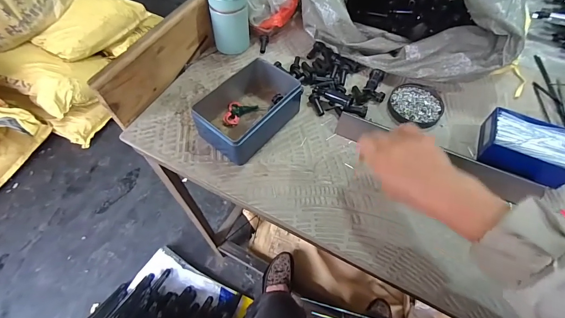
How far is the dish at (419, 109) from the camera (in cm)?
51.1
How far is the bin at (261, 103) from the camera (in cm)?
47.4
